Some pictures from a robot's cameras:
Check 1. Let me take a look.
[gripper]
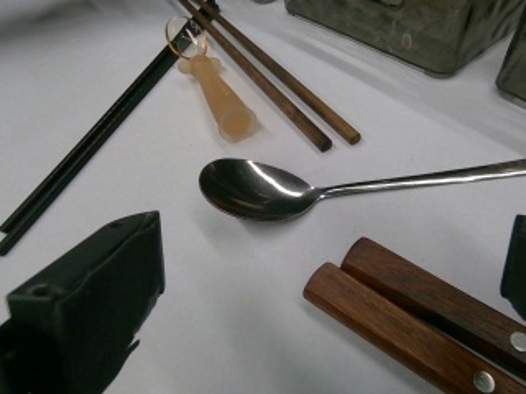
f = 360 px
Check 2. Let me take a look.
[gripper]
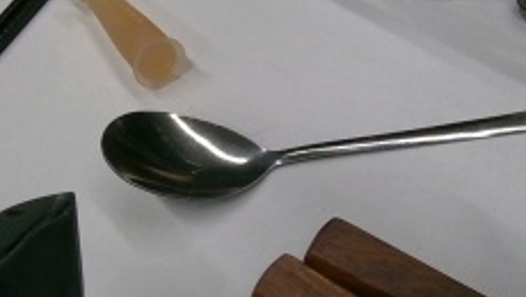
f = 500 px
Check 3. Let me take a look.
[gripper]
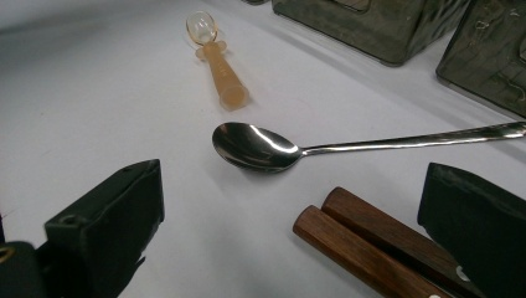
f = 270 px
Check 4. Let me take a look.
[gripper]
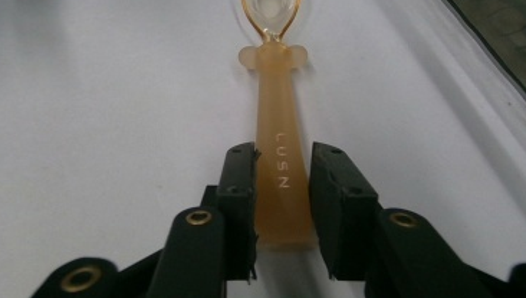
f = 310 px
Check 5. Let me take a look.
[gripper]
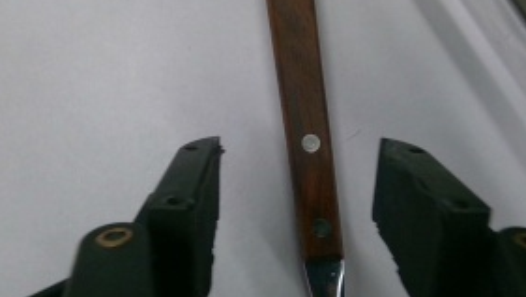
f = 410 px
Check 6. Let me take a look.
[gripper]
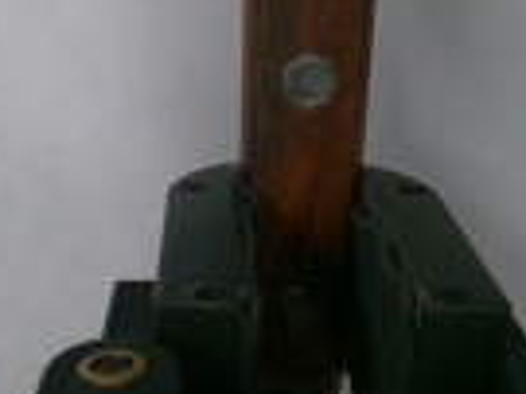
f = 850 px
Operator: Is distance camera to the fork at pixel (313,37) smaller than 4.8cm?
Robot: No
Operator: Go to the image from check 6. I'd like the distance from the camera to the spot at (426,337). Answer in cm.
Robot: Approx. 7.3cm
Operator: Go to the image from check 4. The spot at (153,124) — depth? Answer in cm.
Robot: Approx. 12.0cm
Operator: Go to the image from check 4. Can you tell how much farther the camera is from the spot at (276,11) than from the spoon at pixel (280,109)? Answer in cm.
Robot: Approx. 4.7cm
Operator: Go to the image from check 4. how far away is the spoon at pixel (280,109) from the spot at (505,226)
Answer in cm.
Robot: Approx. 8.7cm
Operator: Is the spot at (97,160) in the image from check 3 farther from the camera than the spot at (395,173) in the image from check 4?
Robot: Yes
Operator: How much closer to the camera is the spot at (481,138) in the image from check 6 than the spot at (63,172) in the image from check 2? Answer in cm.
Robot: 4.4cm
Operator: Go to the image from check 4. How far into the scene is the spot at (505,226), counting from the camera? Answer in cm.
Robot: Approx. 10.8cm
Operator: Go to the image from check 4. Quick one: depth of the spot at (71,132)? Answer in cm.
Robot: Approx. 11.7cm
